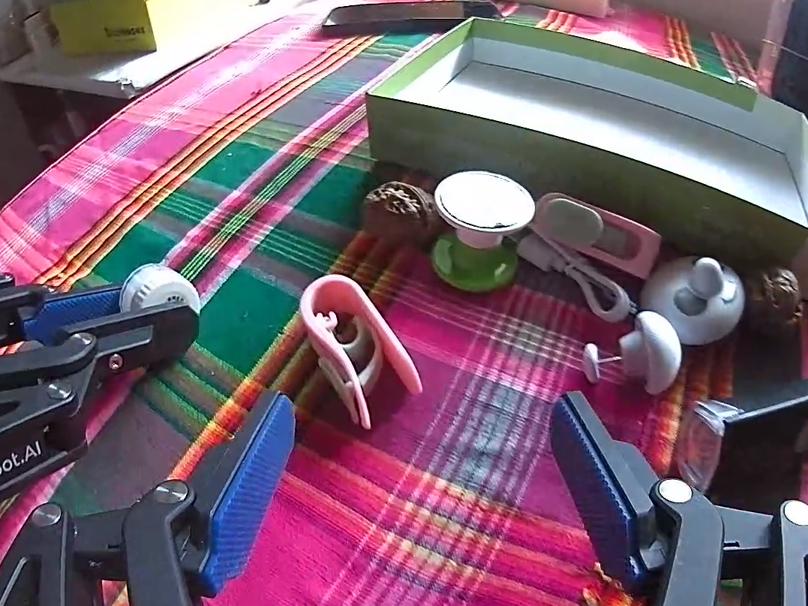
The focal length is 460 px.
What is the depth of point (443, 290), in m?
0.169
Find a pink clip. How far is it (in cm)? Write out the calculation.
Position in the image: (331, 296)
Endpoints: (320, 368), (388, 325)
Size in the image = sqrt((388 - 320)**2 + (368 - 325)**2) = 80 px
Actual size ~ 2.4 cm
Depth = focal length * actual size / size in the image = 460 * 2.4 / 80 = 13.8 cm
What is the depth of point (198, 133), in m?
0.260
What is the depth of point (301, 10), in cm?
43.4
